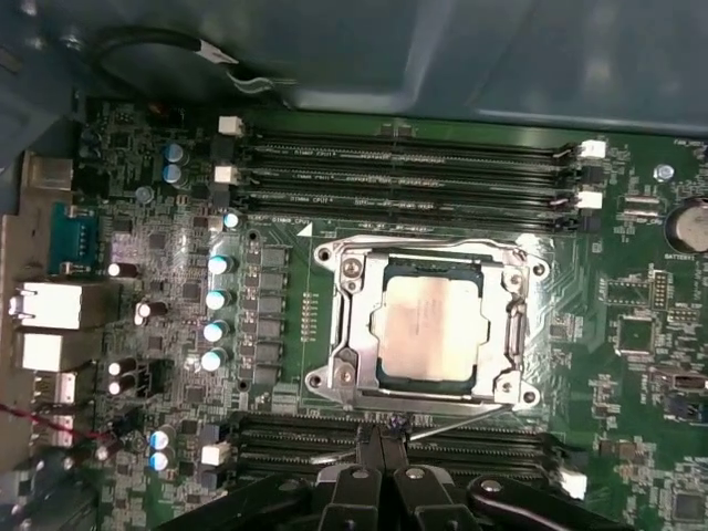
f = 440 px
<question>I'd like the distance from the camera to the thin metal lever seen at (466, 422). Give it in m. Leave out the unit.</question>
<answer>0.193</answer>
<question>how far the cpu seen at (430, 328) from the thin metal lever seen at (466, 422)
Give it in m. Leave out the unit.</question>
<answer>0.046</answer>
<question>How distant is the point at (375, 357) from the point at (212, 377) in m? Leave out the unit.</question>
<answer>0.074</answer>
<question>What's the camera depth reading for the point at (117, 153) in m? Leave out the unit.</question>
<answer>0.196</answer>
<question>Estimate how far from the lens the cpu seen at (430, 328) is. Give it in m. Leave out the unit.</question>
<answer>0.187</answer>
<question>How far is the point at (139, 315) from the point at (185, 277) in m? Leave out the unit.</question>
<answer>0.025</answer>
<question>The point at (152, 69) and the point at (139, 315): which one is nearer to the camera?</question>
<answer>point at (152, 69)</answer>
